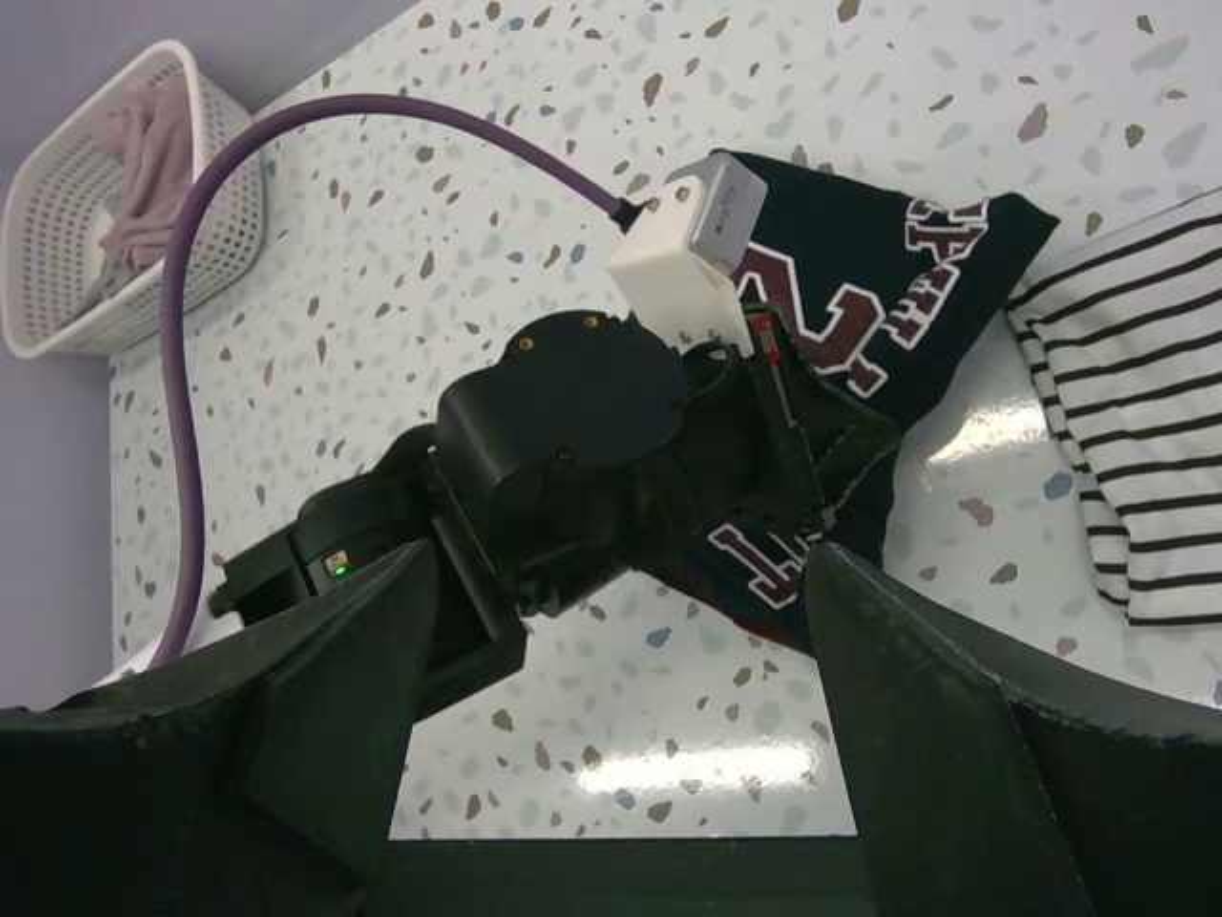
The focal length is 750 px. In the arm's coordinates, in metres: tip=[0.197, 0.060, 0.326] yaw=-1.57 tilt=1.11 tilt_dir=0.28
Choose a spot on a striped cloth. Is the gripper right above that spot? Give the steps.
Striped cloth: at (1117, 329)
Spot straight below the gripper: (899, 582)
Gap right in the picture ≈ 0.115 m
Gap up in the picture ≈ 0.123 m
Picture right, in the arm's axes = (cos(yaw), sin(yaw)) = (cos(-1.57), sin(-1.57)) = (0.001, -1.000)
Picture up, in the arm's axes = (-sin(yaw), cos(yaw)) = (1.000, 0.001)
Move = gap right × picture right + gap up × picture up = 0.115 × (0.001, -1.000) + 0.123 × (1.000, 0.001) = (0.123, -0.115) m
New position = tip + move = (0.197, 0.060) + (0.123, -0.115) = (0.320, -0.055) m
Length of the move = √(0.123² + (-0.115)²) = 0.168 m
Lined up (within 0.02 m)? 0.168 ≥ 0.02, so no
